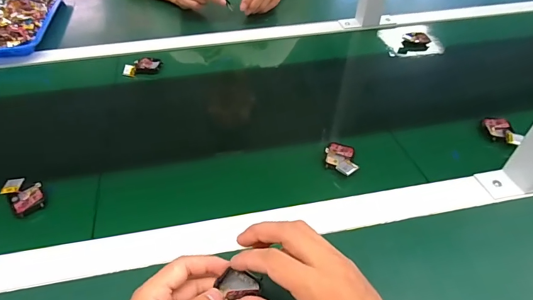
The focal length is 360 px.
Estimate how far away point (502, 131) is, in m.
0.503
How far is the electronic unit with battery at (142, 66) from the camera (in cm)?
65.3
